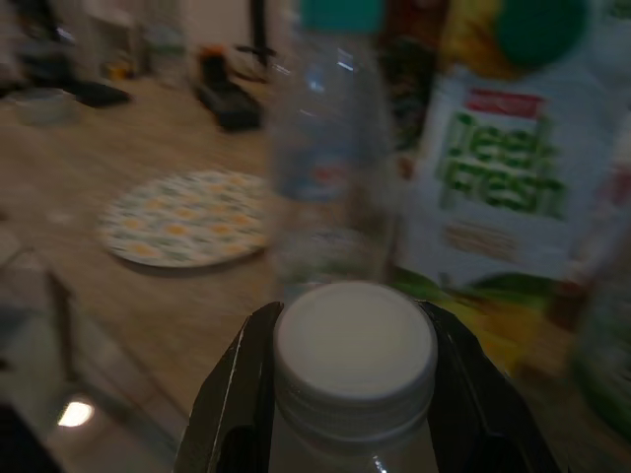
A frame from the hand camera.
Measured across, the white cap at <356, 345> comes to 31 mm.
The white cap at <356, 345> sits 80 mm from the camera.
